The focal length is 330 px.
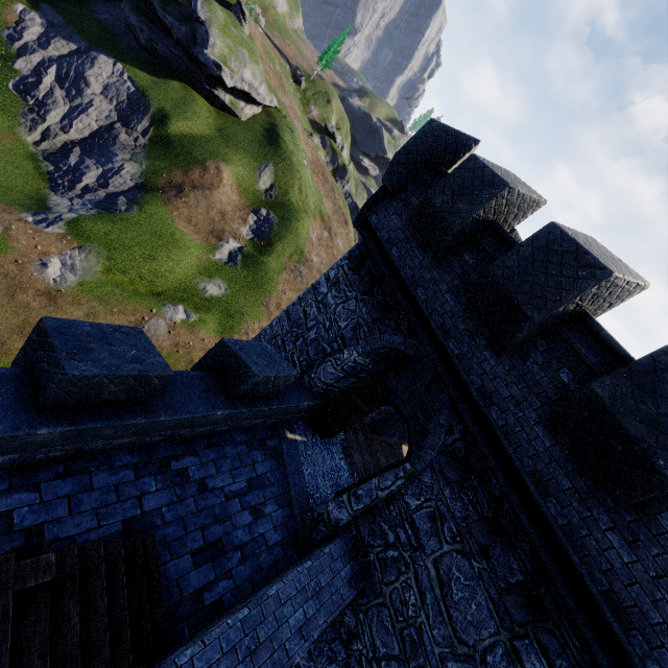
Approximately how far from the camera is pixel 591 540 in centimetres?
440

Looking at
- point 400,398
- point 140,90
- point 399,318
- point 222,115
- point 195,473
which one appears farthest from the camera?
point 222,115

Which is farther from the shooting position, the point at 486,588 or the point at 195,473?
the point at 195,473

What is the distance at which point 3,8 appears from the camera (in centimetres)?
2842

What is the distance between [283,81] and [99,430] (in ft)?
207

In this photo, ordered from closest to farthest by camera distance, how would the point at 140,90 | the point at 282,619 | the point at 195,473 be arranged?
the point at 282,619, the point at 195,473, the point at 140,90

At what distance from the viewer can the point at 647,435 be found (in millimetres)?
4008

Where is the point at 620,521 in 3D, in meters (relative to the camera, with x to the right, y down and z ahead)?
(3.67, 2.40, 4.28)

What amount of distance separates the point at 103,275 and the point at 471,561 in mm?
25216

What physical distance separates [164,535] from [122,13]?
168 ft

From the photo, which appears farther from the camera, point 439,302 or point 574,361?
point 439,302

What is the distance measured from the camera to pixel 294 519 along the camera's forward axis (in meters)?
7.57

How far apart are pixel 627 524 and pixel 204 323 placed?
2402cm

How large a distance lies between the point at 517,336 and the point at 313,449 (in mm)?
6240

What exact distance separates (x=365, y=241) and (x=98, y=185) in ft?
97.7

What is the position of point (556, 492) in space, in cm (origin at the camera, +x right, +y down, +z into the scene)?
(319, 226, 478)

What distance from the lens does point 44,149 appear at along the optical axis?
2803cm

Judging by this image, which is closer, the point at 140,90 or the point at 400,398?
the point at 400,398

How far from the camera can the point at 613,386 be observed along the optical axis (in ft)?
14.3

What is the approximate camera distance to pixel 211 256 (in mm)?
30125

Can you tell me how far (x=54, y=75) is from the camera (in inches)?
1164

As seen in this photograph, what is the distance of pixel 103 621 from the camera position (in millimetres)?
3928

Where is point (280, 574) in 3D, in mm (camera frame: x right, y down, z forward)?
(-995, 4454, 6184)
